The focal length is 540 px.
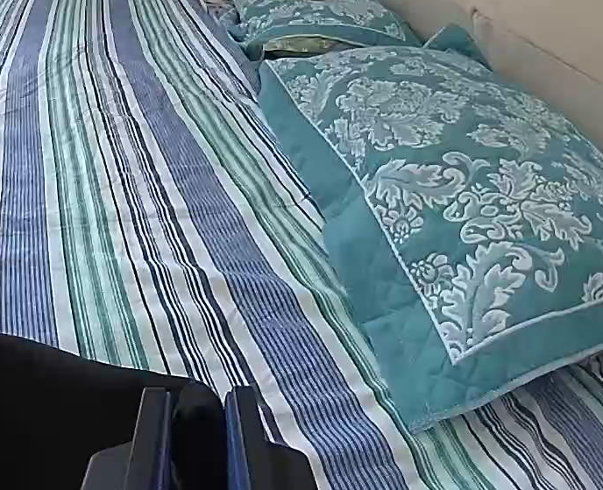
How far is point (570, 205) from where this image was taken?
46.0cm

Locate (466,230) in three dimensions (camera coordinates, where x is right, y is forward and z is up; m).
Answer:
(0.147, 0.461, 0.013)

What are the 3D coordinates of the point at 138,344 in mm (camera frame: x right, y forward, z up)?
(-126, 401, -78)

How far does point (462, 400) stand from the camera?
1.255 feet

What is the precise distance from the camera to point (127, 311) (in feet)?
1.399

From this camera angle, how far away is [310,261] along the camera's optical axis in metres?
0.521

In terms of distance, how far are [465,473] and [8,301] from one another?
39.4cm

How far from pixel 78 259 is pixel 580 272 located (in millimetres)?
455

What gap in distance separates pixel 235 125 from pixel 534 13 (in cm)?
52.1

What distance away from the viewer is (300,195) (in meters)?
0.624

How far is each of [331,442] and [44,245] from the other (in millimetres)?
328

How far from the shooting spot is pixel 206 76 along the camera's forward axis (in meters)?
0.866

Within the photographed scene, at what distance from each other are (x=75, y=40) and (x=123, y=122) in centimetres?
39.6

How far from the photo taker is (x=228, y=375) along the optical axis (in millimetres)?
395

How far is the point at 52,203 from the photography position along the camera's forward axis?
21.12 inches

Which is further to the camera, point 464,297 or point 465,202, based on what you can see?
point 465,202

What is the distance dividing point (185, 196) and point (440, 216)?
0.277 m

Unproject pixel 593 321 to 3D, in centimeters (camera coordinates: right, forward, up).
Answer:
(25.6, 41.3, -6.1)

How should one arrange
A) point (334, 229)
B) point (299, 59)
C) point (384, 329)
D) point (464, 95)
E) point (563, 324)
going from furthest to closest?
1. point (299, 59)
2. point (464, 95)
3. point (334, 229)
4. point (384, 329)
5. point (563, 324)

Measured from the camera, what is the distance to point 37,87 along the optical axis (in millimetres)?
769

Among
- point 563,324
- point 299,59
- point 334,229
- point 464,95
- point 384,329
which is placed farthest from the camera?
point 299,59

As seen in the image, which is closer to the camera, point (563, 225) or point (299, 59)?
point (563, 225)
